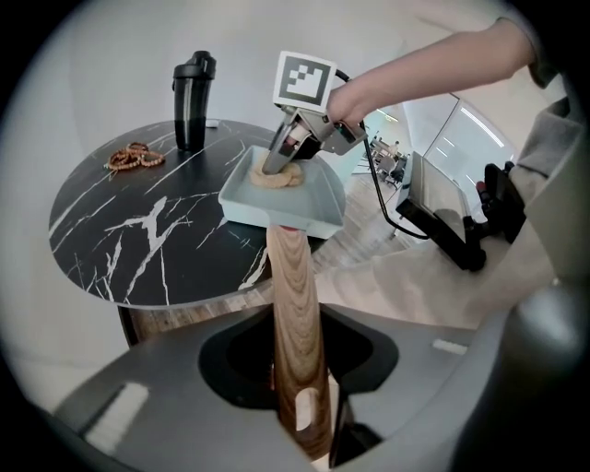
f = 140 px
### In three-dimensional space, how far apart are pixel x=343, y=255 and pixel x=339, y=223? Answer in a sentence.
I'd say 101.3 centimetres.

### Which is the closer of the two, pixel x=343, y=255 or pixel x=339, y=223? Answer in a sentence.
That's pixel x=339, y=223.

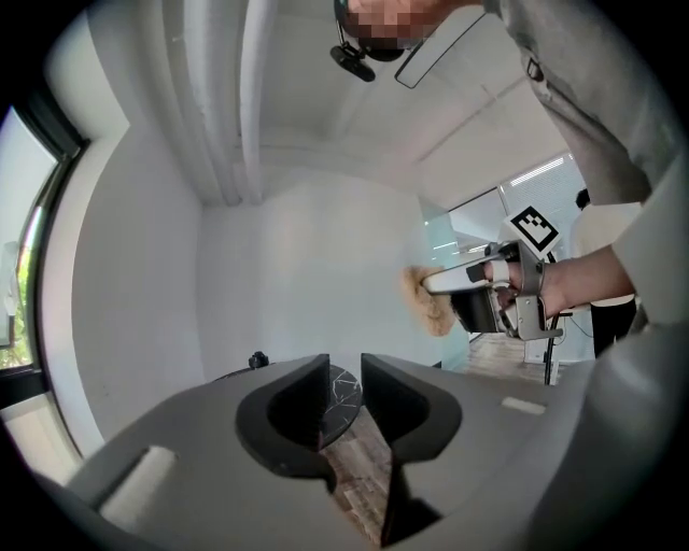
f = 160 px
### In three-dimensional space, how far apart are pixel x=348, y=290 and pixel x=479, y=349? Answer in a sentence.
I'd say 203.1 centimetres.

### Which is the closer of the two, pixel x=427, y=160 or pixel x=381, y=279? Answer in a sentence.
That's pixel x=381, y=279.

